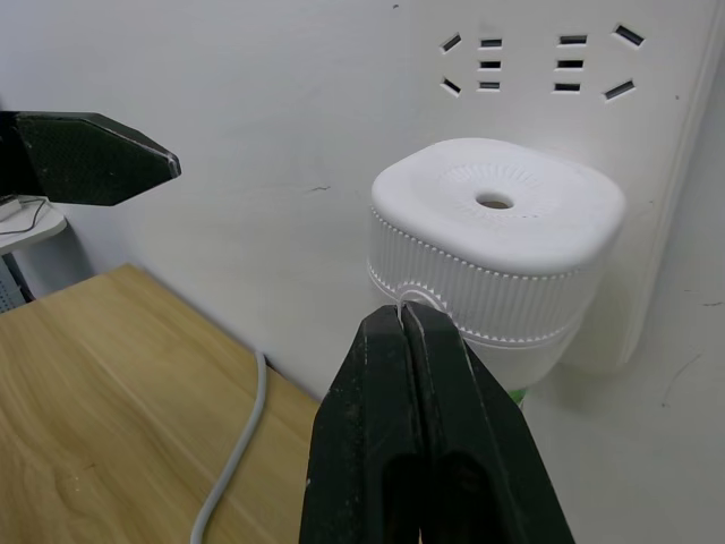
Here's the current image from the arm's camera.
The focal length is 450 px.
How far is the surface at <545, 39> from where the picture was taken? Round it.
approx. 13 centimeters
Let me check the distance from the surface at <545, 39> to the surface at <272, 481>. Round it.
approx. 32 centimeters
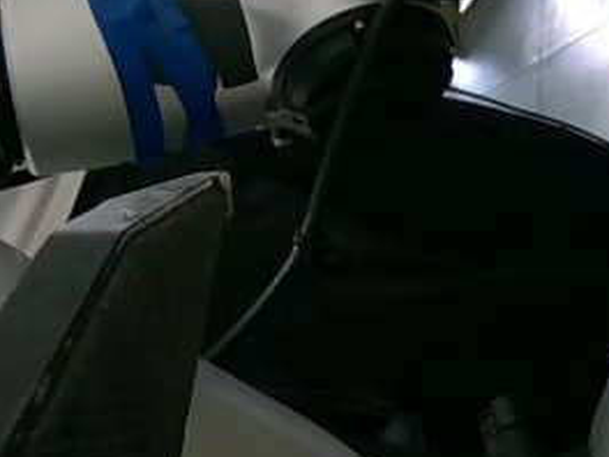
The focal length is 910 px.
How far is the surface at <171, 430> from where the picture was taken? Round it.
approx. 9 centimeters
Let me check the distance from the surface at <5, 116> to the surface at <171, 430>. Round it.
approx. 21 centimeters
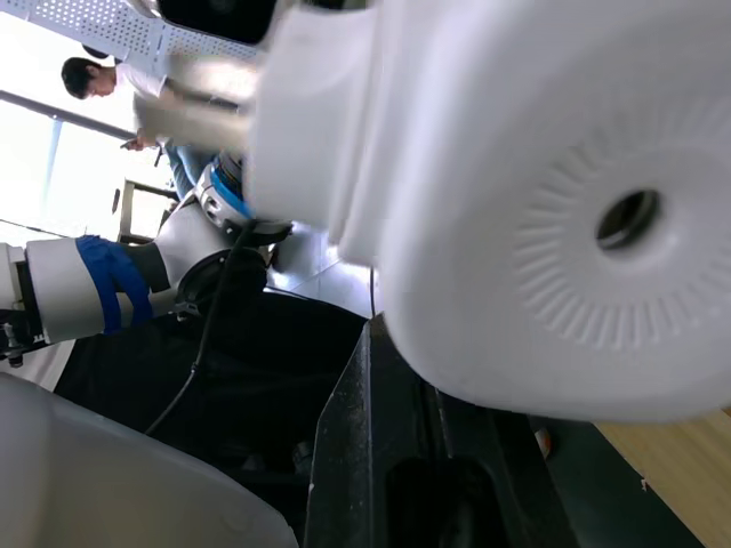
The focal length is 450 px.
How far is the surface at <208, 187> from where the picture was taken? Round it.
approx. 30 centimeters
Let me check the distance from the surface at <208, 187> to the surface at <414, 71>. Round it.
approx. 28 centimeters
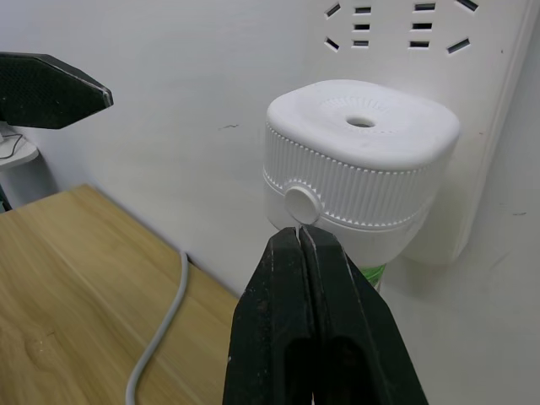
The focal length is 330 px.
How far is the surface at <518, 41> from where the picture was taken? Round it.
approx. 12 centimeters
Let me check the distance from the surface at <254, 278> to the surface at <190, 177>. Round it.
approx. 29 centimeters
